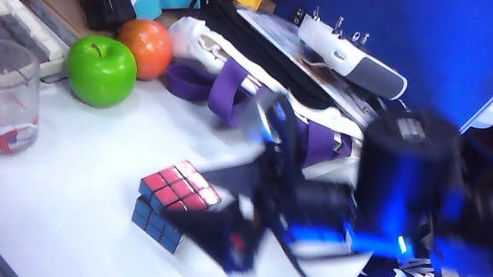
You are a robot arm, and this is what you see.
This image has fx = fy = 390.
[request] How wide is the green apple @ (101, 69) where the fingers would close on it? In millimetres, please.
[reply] Best guess: 77 mm.
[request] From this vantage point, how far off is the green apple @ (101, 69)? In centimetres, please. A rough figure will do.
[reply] Close to 44 cm.
